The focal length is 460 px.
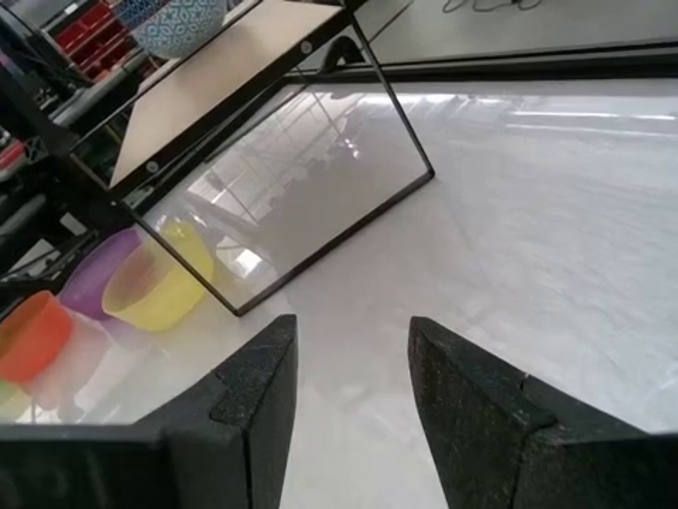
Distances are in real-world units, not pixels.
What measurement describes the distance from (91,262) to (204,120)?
37.9 centimetres

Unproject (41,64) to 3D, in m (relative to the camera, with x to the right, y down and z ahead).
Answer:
(-0.944, -0.604, 1.359)

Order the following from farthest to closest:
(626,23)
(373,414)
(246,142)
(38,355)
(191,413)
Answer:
(626,23), (246,142), (38,355), (373,414), (191,413)

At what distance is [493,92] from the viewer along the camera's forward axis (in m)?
0.466

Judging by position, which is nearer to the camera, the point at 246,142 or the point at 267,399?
the point at 267,399

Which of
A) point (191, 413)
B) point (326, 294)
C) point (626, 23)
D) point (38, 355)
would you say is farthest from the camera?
point (626, 23)

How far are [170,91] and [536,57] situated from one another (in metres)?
0.365

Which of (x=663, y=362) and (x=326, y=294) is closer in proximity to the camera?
(x=663, y=362)

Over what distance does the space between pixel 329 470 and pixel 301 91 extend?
649mm

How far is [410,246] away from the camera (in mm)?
373

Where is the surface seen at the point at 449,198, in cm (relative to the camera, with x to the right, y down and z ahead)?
(9.2, -4.7, 38.9)

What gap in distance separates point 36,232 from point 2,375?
70.4cm

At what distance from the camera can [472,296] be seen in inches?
12.19

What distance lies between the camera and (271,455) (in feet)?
0.249

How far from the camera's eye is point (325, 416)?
302mm

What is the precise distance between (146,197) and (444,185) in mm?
562

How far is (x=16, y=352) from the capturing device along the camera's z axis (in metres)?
0.519

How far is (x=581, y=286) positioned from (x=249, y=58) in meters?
0.295

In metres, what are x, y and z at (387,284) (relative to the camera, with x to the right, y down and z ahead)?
(0.037, 0.024, 0.357)

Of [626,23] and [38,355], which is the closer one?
[38,355]

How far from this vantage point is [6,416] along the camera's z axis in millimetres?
527

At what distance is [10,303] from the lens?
753 mm

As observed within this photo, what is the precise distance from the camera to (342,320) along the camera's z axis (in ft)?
1.165
